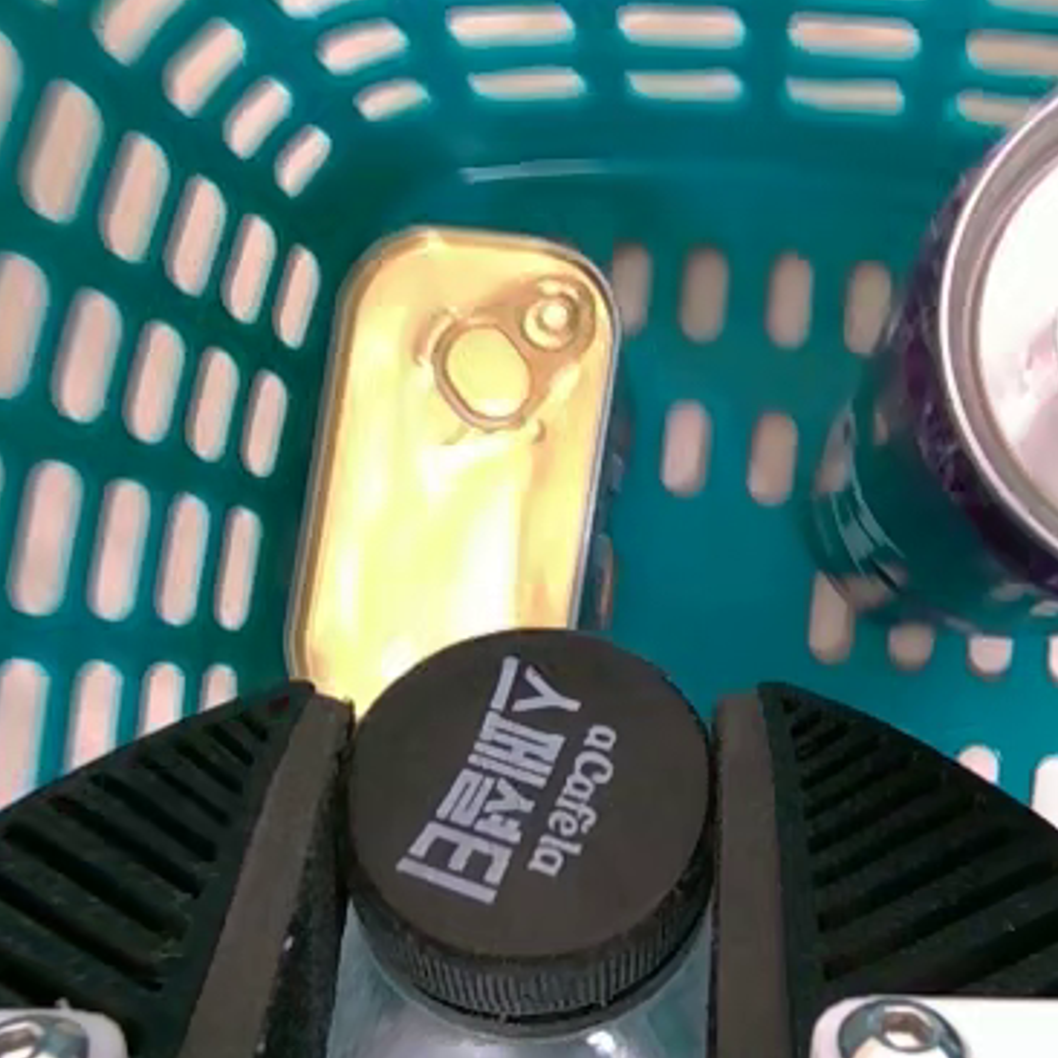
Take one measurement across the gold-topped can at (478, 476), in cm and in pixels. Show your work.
Actual span ~ 5.6 cm
Opposite edges: (317, 460), (607, 489)
Span in the image = sqrt((607 - 317)**2 + (489 - 460)**2) = 291 px
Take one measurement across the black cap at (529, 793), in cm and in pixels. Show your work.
Actual span ~ 4.1 cm
Opposite edges: (529, 631), (529, 1021)
Span in the image = 1021 - 631 = 390 px
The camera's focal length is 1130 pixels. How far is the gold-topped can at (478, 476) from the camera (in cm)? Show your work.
Depth = focal length * actual span / span in the image = 1130 * 5.6 / 291 = 21.7 cm
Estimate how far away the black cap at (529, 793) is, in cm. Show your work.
Depth = focal length * actual span / span in the image = 1130 * 4.1 / 390 = 11.9 cm
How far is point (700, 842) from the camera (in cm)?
11.1
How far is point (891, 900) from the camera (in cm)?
9.2
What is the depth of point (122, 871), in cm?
9.1
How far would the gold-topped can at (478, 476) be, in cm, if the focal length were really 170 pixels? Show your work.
Depth = focal length * actual span / span in the image = 170 * 5.6 / 291 = 3.3 cm
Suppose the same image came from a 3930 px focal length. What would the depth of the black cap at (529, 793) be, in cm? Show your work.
Depth = focal length * actual span / span in the image = 3930 * 4.1 / 390 = 41.3 cm
